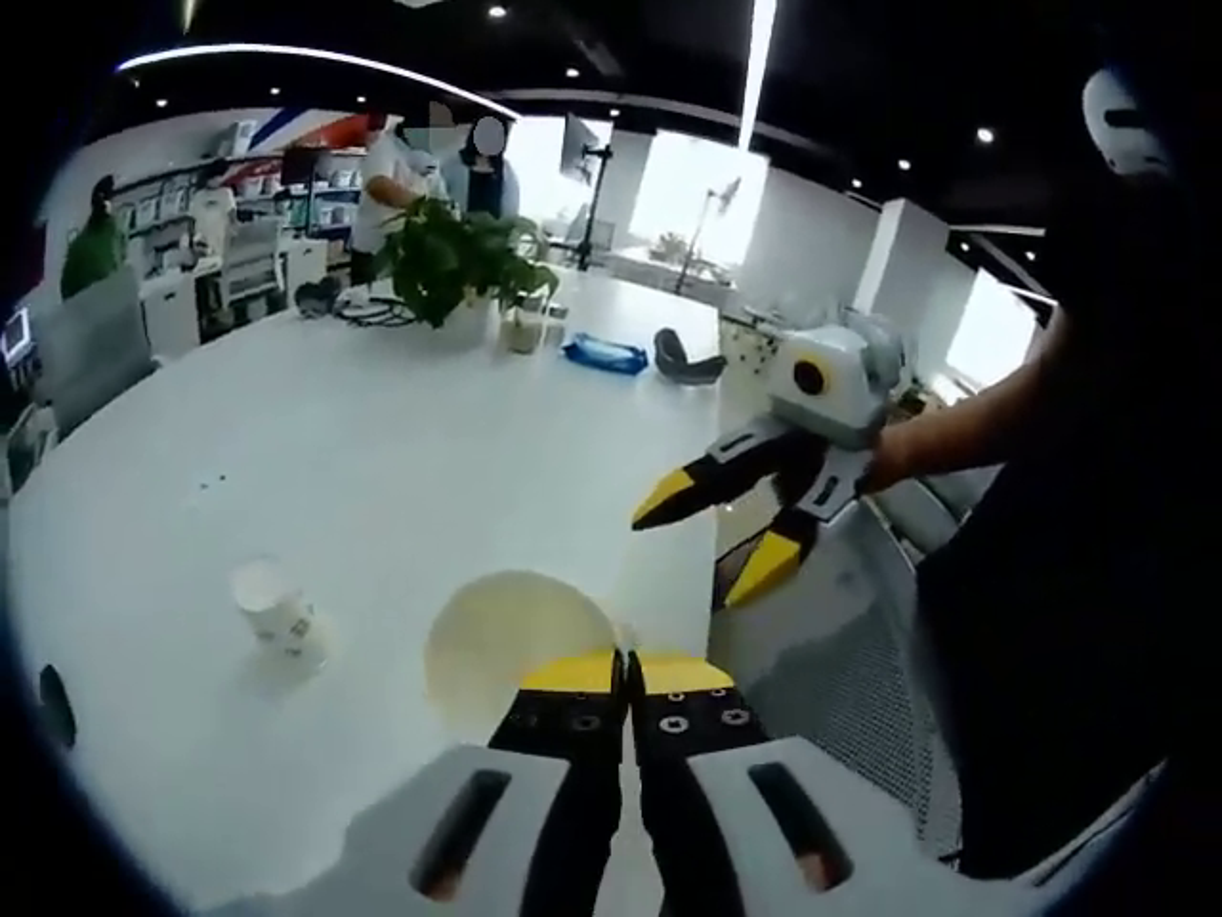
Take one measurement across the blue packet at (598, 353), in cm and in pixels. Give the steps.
Physical size ~ 17.9 cm
Edge pixels: (565, 344), (646, 366)
Apparent size = sqrt((646 - 565)**2 + (366 - 344)**2) = 84 px
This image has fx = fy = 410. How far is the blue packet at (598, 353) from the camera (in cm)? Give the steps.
Distance = focal length * physical size / apparent size = 410 * 17.9 / 84 = 87.4 cm
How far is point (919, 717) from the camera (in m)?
0.166
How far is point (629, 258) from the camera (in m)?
3.391
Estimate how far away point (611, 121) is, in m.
4.229
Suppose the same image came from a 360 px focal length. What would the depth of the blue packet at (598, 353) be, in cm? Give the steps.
Distance = focal length * physical size / apparent size = 360 * 17.9 / 84 = 76.7 cm
